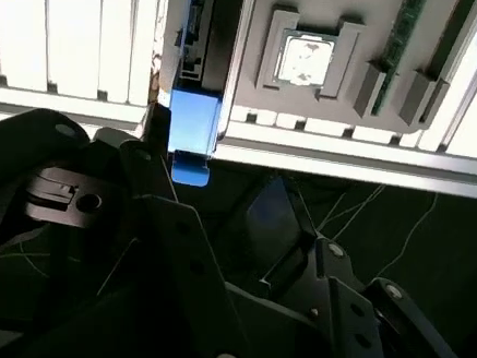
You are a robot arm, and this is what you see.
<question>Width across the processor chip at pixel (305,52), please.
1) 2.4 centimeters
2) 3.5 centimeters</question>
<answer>2)</answer>
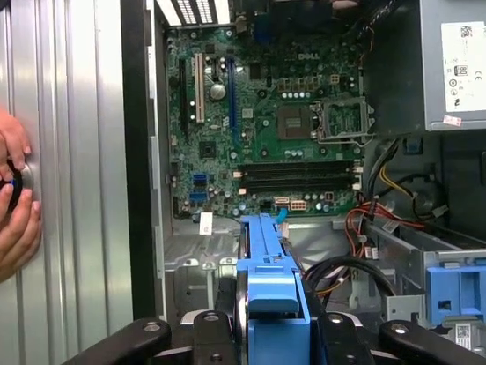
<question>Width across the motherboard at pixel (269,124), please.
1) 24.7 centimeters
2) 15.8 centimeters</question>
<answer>1)</answer>
